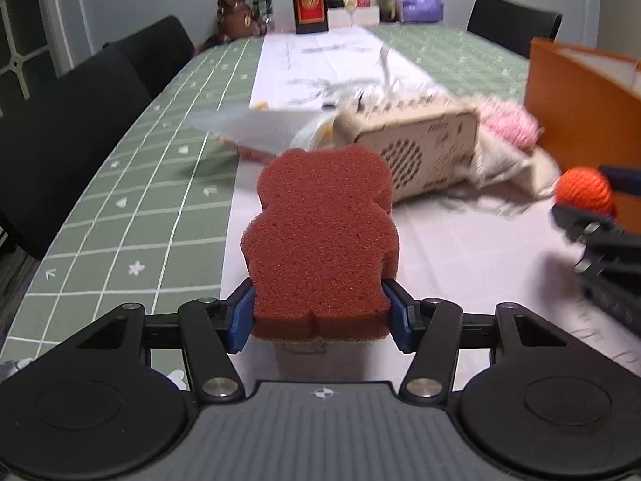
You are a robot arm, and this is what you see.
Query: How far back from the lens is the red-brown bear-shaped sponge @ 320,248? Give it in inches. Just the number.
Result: 5.9
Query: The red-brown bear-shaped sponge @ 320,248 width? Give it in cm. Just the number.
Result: 6.9
